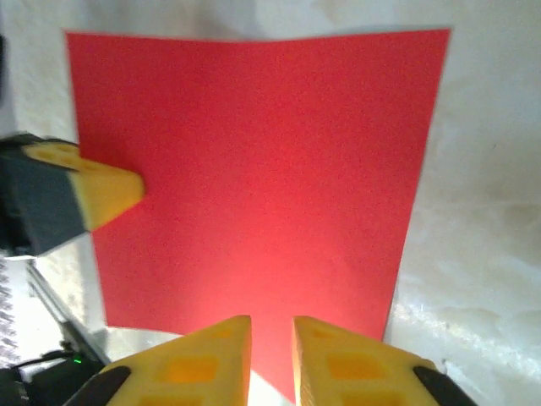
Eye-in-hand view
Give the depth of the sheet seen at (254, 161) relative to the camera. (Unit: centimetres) around 17.9 cm
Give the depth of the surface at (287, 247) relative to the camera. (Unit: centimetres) around 17.7 cm
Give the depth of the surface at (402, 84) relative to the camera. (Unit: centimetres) around 12.4 cm
